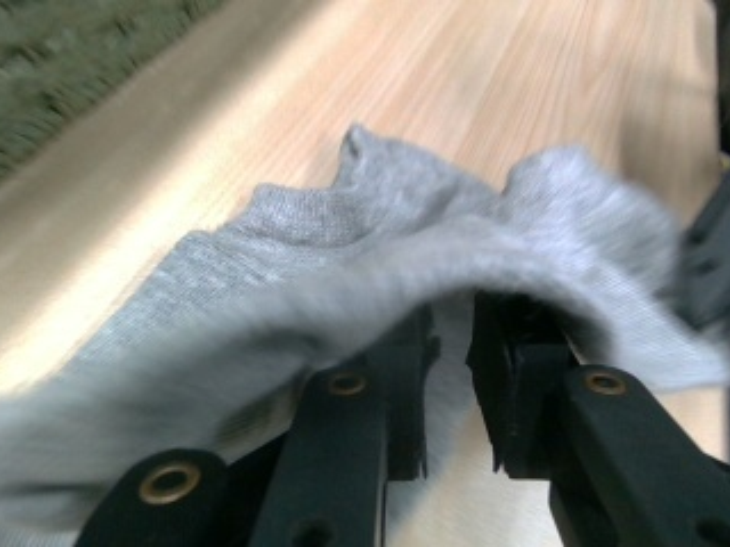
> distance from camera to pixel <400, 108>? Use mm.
170
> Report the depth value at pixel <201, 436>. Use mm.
89
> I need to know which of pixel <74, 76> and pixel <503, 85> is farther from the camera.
pixel <503, 85>
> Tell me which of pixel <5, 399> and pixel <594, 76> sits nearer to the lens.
pixel <5, 399>
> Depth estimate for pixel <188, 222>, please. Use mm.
129
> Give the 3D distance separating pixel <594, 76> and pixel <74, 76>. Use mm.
198
